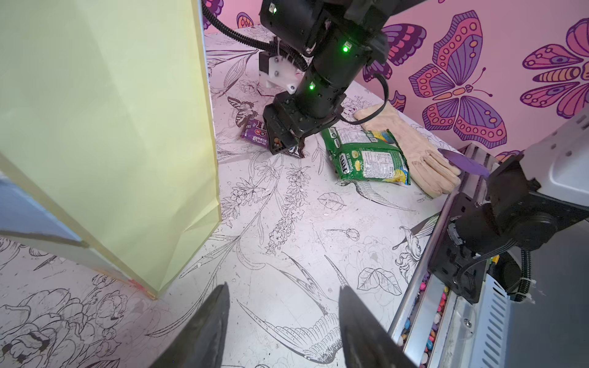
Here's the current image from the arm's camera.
Which way should the end effector shift to line up with the crinkly green-and-yellow packet, left or right? -> Right!
What forward distance along the gripper's axis separates the fingertips from the crinkly green-and-yellow packet? -> 289 millimetres along the approach axis.
